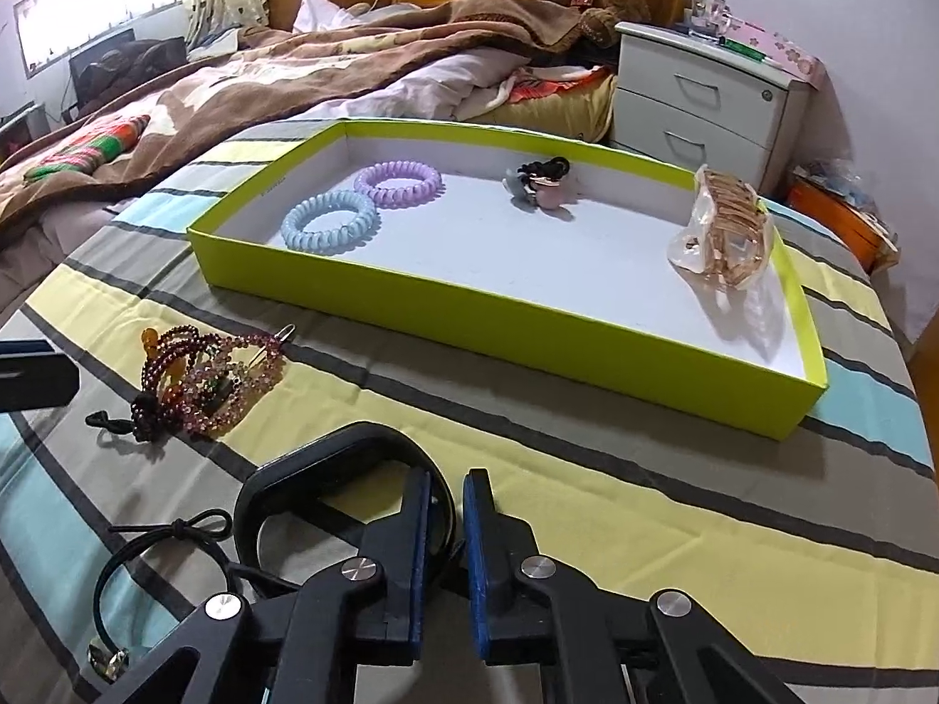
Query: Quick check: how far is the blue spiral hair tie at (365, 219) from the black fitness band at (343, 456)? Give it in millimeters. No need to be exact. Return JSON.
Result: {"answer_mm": 136}
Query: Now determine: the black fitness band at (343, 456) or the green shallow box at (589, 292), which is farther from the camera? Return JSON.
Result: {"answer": "green shallow box"}
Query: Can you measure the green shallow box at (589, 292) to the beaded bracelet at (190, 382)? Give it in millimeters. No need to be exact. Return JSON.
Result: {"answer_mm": 172}
